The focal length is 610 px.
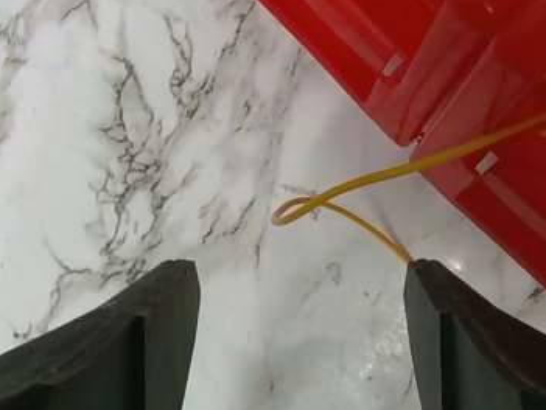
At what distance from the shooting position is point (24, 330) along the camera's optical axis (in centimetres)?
29.0

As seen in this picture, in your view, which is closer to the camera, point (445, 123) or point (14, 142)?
point (445, 123)

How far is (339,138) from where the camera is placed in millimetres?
194

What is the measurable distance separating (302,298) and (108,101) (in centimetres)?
10.4

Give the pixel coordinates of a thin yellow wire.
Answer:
(338, 194)

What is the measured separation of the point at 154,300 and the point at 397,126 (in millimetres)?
67

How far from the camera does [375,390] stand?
20.9 centimetres

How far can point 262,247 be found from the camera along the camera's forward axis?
0.218 metres

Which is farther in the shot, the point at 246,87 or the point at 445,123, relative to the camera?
the point at 246,87

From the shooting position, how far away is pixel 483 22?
93 mm

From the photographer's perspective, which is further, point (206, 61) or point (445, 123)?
point (206, 61)

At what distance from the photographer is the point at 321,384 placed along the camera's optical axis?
220mm

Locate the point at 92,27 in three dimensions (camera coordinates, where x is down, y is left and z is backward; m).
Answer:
(-0.066, 0.066, -0.231)

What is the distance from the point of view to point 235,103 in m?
0.209

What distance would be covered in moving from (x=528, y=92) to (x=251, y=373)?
16.9cm

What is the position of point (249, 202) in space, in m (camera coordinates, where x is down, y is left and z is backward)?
(-0.001, 0.008, -0.216)

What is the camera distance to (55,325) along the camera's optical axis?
0.915 feet
